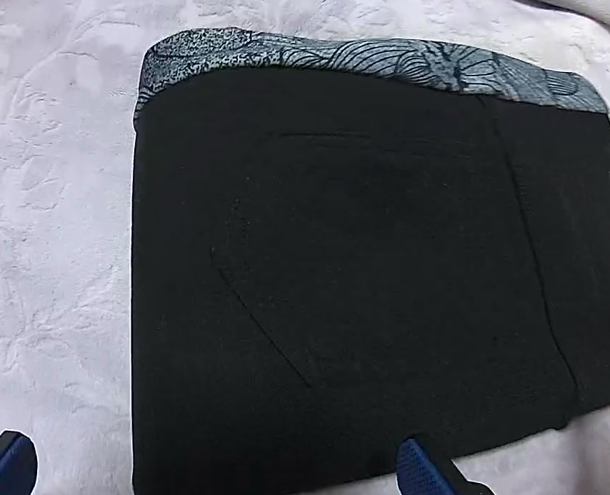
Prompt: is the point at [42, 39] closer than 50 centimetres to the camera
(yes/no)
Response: yes

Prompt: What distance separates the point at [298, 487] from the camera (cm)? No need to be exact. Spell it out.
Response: thirteen centimetres

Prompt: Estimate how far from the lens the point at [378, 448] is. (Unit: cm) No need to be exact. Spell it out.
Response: fourteen centimetres

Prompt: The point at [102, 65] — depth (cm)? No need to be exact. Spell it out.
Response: twenty-two centimetres

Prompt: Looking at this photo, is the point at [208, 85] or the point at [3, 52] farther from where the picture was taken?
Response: the point at [3, 52]

